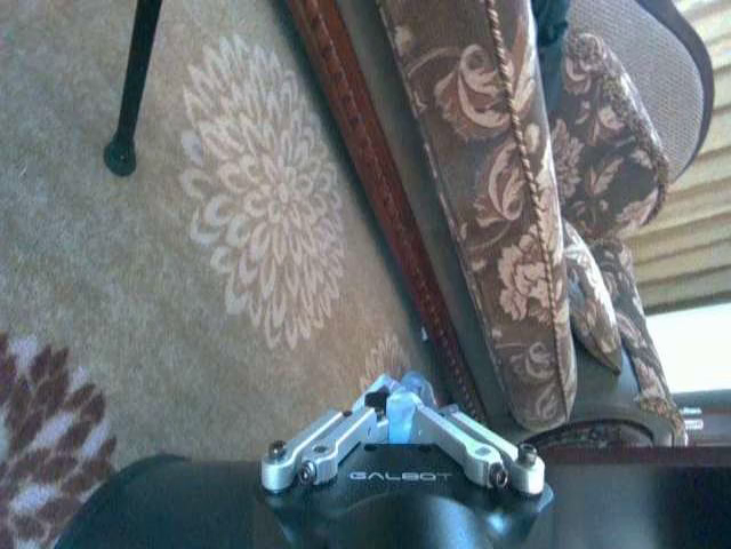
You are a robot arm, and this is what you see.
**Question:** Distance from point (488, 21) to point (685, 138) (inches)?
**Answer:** 63.7 inches

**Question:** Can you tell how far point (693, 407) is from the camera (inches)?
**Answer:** 86.8 inches

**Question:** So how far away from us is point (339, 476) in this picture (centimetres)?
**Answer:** 13.0 centimetres

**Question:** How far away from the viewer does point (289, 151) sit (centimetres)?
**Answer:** 76.4 centimetres

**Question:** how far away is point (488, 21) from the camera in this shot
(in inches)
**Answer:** 23.0 inches

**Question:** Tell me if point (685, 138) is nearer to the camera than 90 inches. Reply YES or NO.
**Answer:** YES

